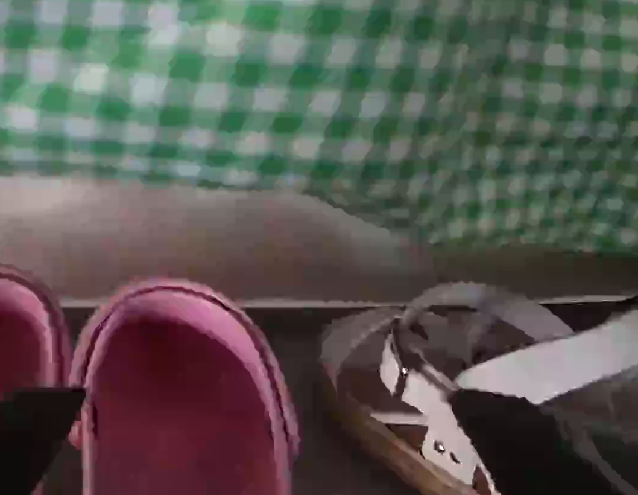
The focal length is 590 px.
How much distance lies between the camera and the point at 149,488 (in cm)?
22.2

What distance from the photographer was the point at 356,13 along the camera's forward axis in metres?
0.06

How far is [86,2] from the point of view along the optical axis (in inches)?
2.61

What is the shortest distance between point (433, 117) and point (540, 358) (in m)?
0.14

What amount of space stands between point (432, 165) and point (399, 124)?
0.01m

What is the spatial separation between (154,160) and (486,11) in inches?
1.89

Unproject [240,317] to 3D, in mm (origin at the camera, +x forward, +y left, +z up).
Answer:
(283, 37, -34)

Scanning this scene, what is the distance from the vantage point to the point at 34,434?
0.308 ft

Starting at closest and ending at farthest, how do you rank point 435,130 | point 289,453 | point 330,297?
point 435,130 < point 289,453 < point 330,297

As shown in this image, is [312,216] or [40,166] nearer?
[40,166]

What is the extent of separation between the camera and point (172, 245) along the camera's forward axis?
1.435 feet

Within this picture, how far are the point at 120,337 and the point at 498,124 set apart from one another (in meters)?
0.22

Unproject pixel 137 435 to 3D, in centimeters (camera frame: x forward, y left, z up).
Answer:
(25.2, 8.0, -8.4)

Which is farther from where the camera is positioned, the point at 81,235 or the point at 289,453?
the point at 81,235

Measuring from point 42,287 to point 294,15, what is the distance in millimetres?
246

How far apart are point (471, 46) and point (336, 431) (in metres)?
0.27

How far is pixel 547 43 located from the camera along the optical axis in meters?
0.10

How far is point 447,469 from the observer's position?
0.837 ft

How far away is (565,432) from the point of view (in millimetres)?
86

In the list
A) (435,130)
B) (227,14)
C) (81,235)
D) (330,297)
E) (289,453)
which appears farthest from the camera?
(330,297)

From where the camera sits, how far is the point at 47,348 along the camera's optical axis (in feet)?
0.83

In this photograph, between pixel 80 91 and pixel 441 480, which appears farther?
pixel 441 480

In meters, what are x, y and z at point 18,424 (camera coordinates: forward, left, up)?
(0.090, 0.049, -0.029)
